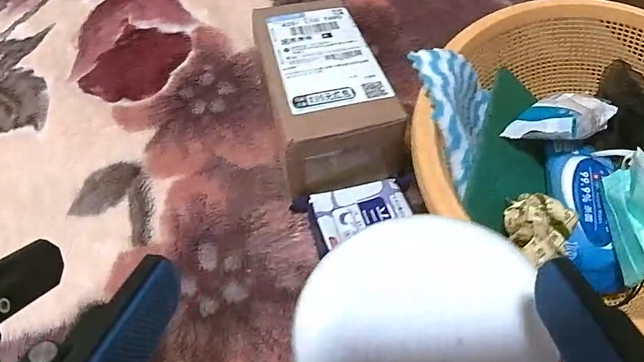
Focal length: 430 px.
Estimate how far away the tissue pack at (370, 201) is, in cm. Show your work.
Actual size ≈ 6.8 cm
Edges: (315, 226), (401, 188)
Size in the image = sqrt((401 - 315)^2 + (226 - 188)^2) = 94 px
Distance from the camera = focal length * actual size / size in the image = 430 * 6.8 / 94 = 31.1 cm
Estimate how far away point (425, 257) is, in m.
0.153
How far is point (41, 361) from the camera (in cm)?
6.0
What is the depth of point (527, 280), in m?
0.145
